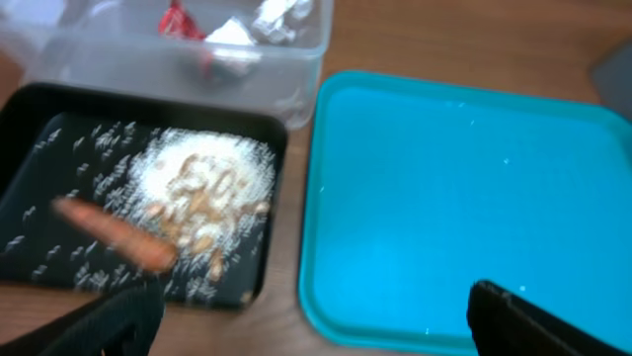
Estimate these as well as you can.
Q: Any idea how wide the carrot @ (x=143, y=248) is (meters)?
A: I'd put it at 0.025m.
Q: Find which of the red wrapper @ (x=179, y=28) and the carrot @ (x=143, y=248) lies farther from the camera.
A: The more distant is the red wrapper.
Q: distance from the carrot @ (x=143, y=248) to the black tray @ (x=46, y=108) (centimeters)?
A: 19.9cm or so.
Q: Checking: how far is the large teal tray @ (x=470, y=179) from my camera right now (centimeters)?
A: I'd say 36.1cm.
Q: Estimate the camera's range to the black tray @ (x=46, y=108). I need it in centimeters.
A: The camera is 33.0cm from the black tray @ (x=46, y=108).
